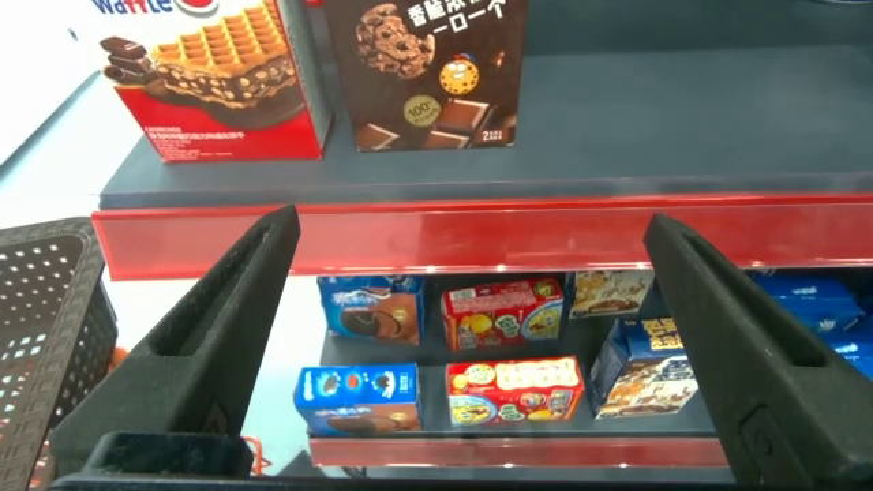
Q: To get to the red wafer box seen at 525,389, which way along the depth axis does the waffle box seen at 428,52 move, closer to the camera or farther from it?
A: Farther
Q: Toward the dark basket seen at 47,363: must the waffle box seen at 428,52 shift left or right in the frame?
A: Left
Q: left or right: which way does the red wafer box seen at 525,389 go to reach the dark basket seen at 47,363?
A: Left
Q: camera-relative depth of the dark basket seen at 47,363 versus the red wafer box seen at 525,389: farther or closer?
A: Closer
